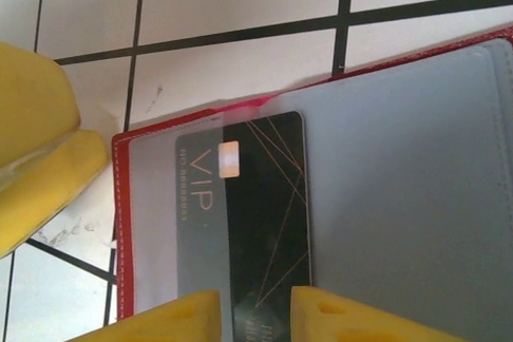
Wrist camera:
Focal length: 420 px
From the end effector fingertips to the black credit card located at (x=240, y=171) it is 4.6 centimeters.
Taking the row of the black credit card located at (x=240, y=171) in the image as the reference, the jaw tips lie below it.
